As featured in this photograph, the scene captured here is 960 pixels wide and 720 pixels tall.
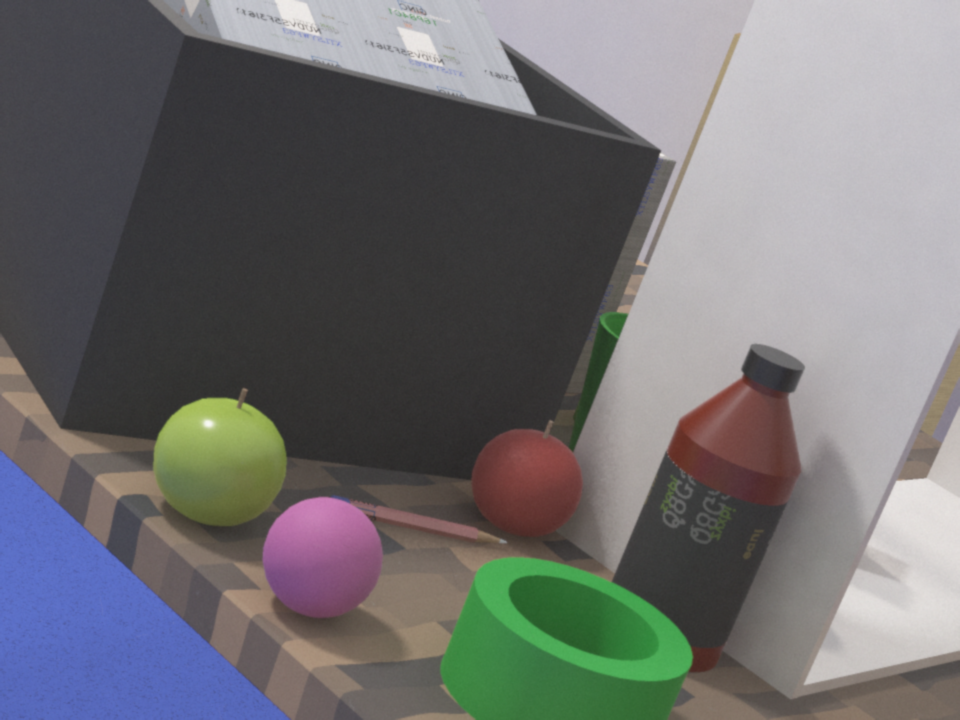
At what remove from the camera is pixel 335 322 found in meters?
1.142

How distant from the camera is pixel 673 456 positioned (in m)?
1.073

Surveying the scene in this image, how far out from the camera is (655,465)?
1160 millimetres

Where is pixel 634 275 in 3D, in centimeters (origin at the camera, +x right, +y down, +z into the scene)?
(13.6, -7.4, 183.2)

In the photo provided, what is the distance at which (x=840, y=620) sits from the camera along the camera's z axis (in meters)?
1.214

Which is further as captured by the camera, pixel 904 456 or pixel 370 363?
pixel 370 363

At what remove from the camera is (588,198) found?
3.880 feet

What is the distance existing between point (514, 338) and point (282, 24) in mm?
221

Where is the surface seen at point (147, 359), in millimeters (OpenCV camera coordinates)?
(-175, 0, 1099)

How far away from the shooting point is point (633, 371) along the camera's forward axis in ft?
3.838

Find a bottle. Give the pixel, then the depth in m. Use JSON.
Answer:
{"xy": [717, 504], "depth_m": 1.056}

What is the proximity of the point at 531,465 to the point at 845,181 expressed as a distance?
0.231 metres

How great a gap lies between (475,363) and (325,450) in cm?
10.0

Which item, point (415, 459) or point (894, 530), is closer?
point (415, 459)

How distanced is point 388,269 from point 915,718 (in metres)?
0.378

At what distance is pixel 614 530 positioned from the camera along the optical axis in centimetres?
117.9

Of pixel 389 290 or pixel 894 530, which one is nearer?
pixel 389 290

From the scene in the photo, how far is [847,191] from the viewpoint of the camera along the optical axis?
1079mm
